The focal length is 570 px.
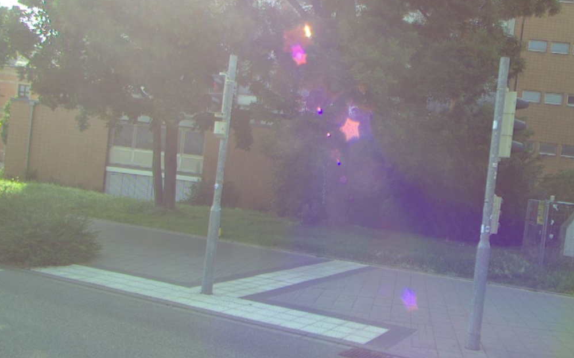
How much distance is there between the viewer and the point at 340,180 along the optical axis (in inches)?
817

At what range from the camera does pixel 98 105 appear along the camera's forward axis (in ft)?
65.1

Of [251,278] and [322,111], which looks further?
[322,111]

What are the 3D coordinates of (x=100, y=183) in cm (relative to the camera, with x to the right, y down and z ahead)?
(-1043, 29, 3380)

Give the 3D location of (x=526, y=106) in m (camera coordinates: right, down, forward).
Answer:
(2.97, -0.87, 6.81)

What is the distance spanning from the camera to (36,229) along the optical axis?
10.2m

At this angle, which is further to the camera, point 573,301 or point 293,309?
point 573,301

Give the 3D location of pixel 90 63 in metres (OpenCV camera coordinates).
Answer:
(-6.34, -3.60, 19.87)

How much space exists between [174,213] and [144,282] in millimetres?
12037

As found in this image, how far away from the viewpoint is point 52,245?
34.0 feet

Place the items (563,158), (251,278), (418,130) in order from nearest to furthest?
(251,278), (418,130), (563,158)

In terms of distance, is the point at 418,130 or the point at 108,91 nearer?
the point at 418,130

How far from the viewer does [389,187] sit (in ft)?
74.7

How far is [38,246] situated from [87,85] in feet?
36.7

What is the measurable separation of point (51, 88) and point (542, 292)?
640 inches

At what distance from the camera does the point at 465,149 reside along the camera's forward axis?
53.6ft

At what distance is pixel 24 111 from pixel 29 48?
15.4 metres

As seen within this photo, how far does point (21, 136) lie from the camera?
116 ft

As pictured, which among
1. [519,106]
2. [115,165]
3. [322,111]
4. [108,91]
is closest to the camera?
[519,106]

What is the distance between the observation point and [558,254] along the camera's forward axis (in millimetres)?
15983

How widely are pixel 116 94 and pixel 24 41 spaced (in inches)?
114

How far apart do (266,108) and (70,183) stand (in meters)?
21.8

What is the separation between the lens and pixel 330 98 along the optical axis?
49.6 feet
